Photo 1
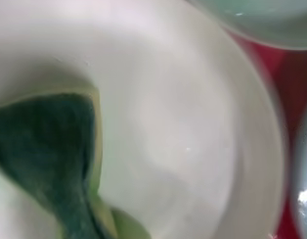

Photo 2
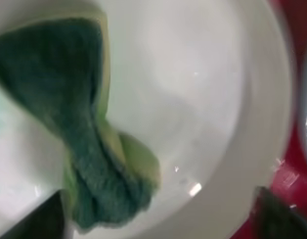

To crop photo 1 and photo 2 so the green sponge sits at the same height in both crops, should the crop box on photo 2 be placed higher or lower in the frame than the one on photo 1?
higher

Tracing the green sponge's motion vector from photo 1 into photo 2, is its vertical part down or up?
up

